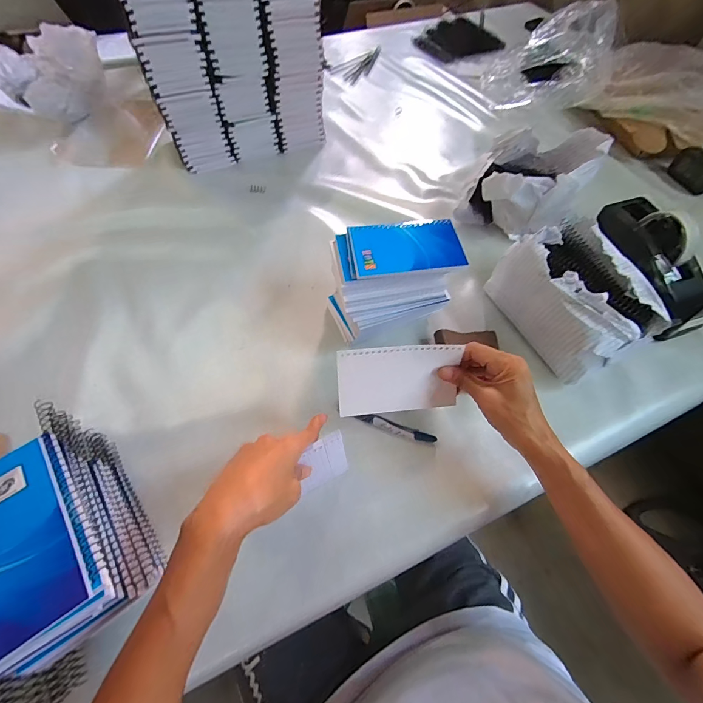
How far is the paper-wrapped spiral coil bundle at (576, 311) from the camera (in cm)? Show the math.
Endpoints: (522, 237), (619, 352)
True span ≈ 20.2 cm
Span in the image = sqrt((619 - 522)^2 + (352 - 237)^2) = 150 px
Focal length ≈ 360 px
Depth = focal length * true span / span in the image = 360 * 20.2 / 150 = 48.5 cm
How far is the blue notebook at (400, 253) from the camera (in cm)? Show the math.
Endpoints: (349, 253), (459, 240)
True span ≈ 13.4 cm
Span in the image = sqrt((459 - 349)^2 + (253 - 240)^2) = 111 px
Depth = focal length * true span / span in the image = 360 * 13.4 / 111 = 43.5 cm
